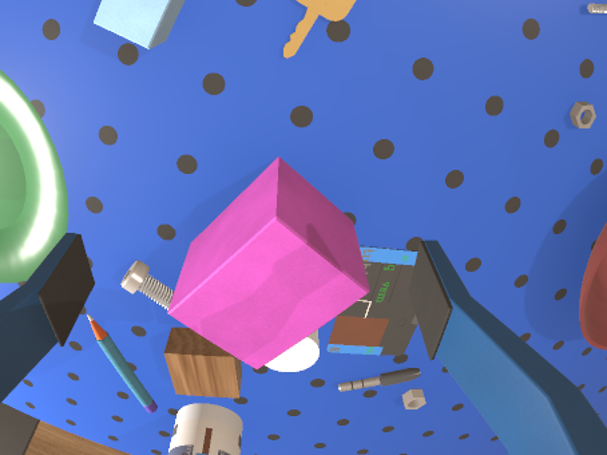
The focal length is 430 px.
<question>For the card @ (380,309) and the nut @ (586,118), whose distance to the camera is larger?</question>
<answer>card</answer>
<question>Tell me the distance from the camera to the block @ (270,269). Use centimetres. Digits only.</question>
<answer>16.5</answer>
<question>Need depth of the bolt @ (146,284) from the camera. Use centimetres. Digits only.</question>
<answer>22.5</answer>
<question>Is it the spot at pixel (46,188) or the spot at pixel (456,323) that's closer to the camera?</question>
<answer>spot at pixel (456,323)</answer>
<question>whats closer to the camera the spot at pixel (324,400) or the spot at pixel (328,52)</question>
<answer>spot at pixel (328,52)</answer>
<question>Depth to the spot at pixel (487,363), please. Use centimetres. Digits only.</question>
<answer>9.1</answer>
